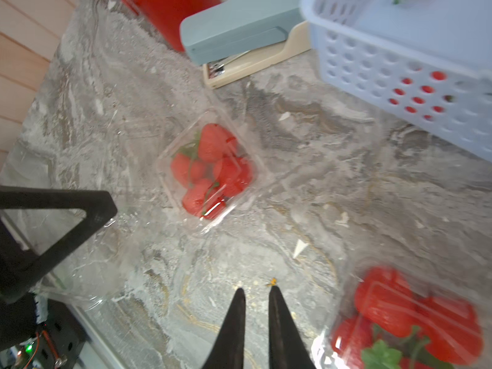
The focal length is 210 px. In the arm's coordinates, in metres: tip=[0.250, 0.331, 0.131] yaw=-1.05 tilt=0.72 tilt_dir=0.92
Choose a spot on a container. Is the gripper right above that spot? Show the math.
Container: at (473, 46)
Spot straight below the gripper: (299, 259)
Offset right in the image ≈ 0.159 m
Offset up in the image ≈ 0.177 m
Image right, in the arm's axes = (cos(yaw), sin(yaw)) = (cos(-1.05), sin(-1.05)) = (0.498, -0.867)
Image up, in the arm's axes = (-sin(yaw), cos(yaw)) = (0.867, 0.498)
Move = offset right · image right + offset up · image up = 0.159 · (0.498, -0.867) + 0.177 · (0.867, 0.498) = (0.233, -0.050) m
Target = tip + move = (0.250, 0.331) + (0.233, -0.050) = (0.483, 0.281) m
Distance to move = √(0.233² + (-0.050)²) = 0.238 m
Lined up (within 0.02 m)? 0.238 ≥ 0.02, so no
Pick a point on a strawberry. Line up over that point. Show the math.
Strawberry: at (219, 144)
Spot straight below the gripper: (299, 259)
Offset right in the image ≈ -0.071 m
Offset up in the image ≈ 0.107 m
Image right, in the arm's axes = (cos(yaw), sin(yaw)) = (cos(-1.05), sin(-1.05)) = (0.498, -0.867)
Image up, in the arm's axes = (-sin(yaw), cos(yaw)) = (0.867, 0.498)
Move = offset right · image right + offset up · image up = -0.071 · (0.498, -0.867) + 0.107 · (0.867, 0.498) = (0.057, 0.115) m
Target = tip + move = (0.250, 0.331) + (0.057, 0.115) = (0.307, 0.446) m
Distance to move = √(0.057² + 0.115²) = 0.128 m
Lined up already (within 0.02 m)? 0.128 ≥ 0.02, so no
